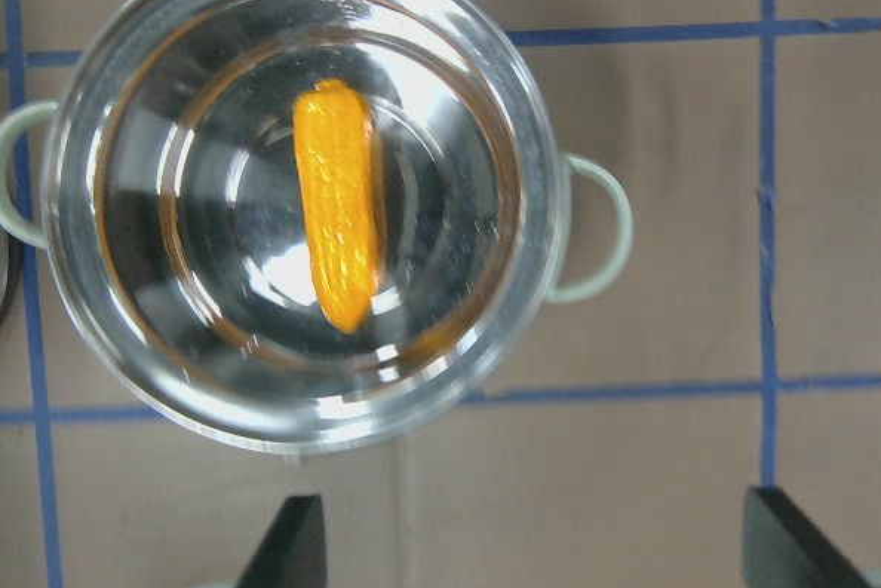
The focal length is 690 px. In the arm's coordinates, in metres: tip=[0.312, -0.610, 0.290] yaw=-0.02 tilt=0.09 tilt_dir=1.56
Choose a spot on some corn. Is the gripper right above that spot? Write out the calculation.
Corn: pixel (331, 113)
Where the gripper would land: (498, 346)
Error right in the image ≈ -0.089 m
Error up in the image ≈ 0.136 m
Image right, in the arm's axes = (cos(yaw), sin(yaw)) = (cos(-0.02), sin(-0.02)) = (1.000, -0.020)
Image up, in the arm's axes = (-sin(yaw), cos(yaw)) = (0.020, 1.000)
Move = error right * image right + error up * image up = -0.089 * (1.000, -0.020) + 0.136 * (0.020, 1.000) = (-0.086, 0.138) m
Target = tip + move = (0.312, -0.610) + (-0.086, 0.138) = (0.226, -0.472) m
Distance to move = sqrt((-0.086)^2 + 0.138^2) = 0.163 m
Lined up (within 0.02 m)? 0.163 >= 0.02, so no
